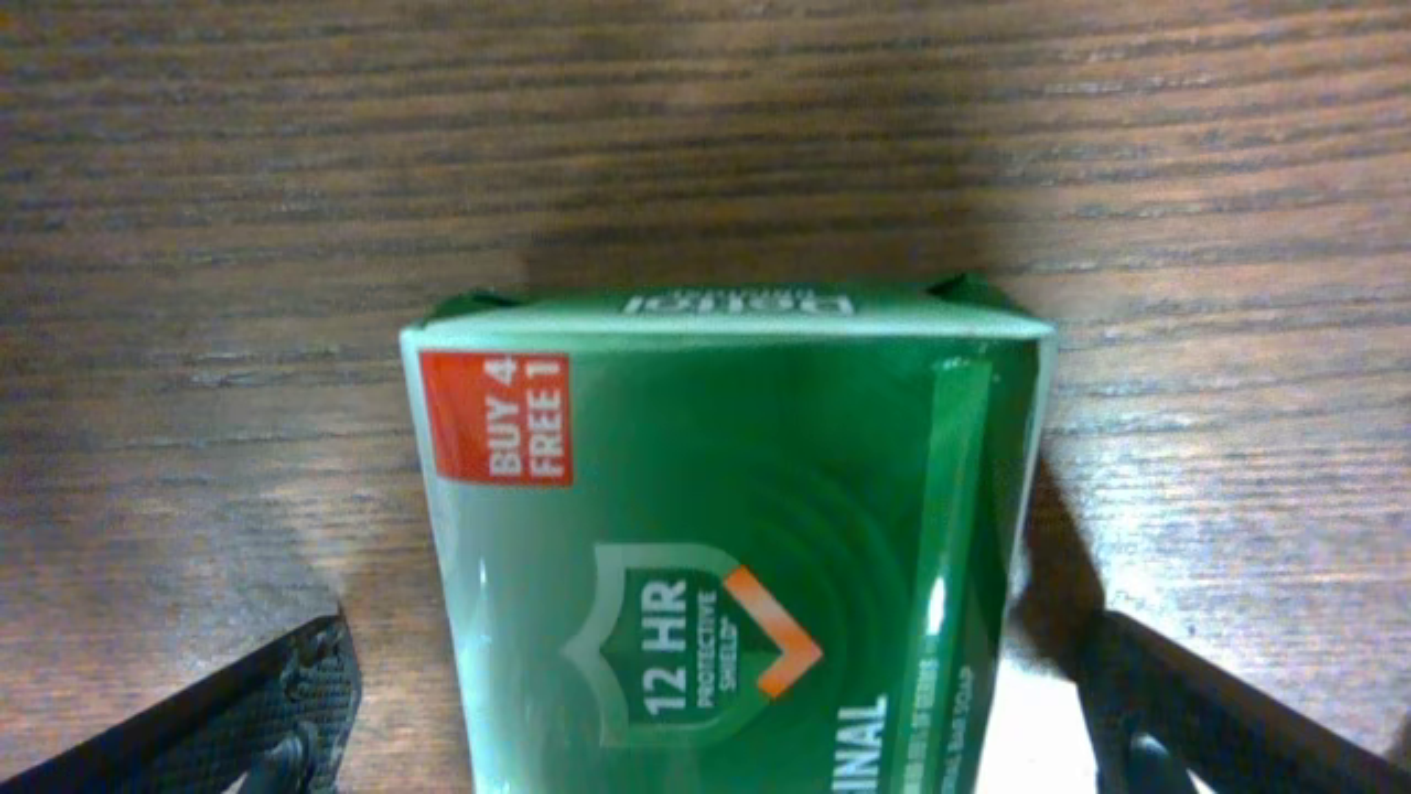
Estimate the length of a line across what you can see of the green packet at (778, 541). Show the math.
Physical size ~ 5.3 cm
Opposite edges: (438, 554), (1015, 533)
Size in pixels = sqrt((1015 - 438)**2 + (554 - 533)**2) = 577 px
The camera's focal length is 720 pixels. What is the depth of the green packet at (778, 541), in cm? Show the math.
Distance = focal length * physical size / size in pixels = 720 * 5.3 / 577 = 6.6 cm
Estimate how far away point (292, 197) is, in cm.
8.1
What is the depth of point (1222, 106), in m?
0.078
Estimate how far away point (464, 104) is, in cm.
7.9
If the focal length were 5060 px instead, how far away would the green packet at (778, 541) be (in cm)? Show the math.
Distance = focal length * physical size / size in pixels = 5060 * 5.3 / 577 = 46.5 cm
